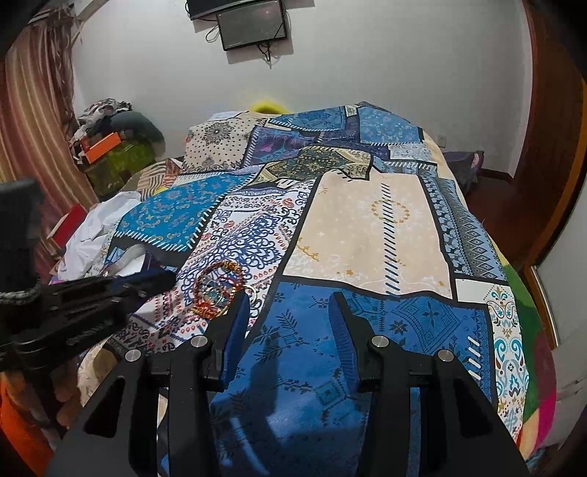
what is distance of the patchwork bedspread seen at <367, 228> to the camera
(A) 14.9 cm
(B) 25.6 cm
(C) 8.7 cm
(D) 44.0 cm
(B) 25.6 cm
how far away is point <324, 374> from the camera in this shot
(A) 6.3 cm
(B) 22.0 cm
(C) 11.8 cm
(C) 11.8 cm
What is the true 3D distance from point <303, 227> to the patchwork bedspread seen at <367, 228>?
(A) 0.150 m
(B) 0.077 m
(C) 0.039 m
(B) 0.077 m
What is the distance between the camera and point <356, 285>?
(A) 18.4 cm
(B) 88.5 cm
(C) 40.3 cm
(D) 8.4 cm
(A) 18.4 cm
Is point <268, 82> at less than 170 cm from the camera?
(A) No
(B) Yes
(B) Yes
